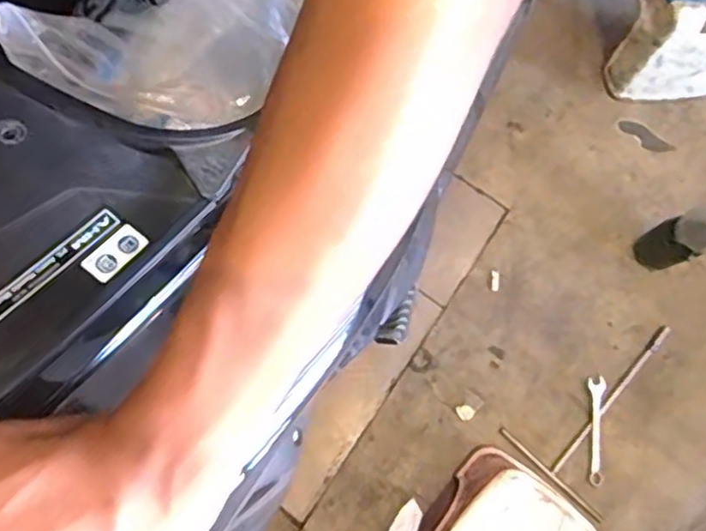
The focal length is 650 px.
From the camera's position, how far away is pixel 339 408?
1.068 metres

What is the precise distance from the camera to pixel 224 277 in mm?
220

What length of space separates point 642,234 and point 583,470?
0.405 meters

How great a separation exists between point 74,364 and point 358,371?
31.96 inches

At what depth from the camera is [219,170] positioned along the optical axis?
0.337 meters

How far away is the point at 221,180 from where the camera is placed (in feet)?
1.104

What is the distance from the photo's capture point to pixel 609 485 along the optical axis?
104.3 cm

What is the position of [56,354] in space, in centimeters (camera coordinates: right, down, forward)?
(-13.2, 4.0, 29.1)

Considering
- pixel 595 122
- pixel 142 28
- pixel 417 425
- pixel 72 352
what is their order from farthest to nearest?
pixel 595 122
pixel 417 425
pixel 142 28
pixel 72 352

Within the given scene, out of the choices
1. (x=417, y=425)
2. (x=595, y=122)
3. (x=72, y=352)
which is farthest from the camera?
(x=595, y=122)

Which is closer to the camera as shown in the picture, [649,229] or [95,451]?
[95,451]

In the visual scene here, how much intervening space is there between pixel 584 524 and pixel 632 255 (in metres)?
0.474

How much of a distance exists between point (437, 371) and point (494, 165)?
375 mm

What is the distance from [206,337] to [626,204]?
106.0 centimetres

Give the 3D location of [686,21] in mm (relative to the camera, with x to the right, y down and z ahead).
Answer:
(517, -378, 1009)

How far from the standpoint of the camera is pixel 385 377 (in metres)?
1.076

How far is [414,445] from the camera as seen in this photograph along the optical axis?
1.049 metres

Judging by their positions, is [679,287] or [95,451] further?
[679,287]

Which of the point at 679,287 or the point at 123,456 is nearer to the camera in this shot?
the point at 123,456

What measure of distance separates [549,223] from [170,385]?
99.3cm

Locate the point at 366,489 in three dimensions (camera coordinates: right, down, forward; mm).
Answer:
(21, 349, 1033)

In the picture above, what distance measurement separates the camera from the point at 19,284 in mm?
296

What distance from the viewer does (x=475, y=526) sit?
0.886 meters
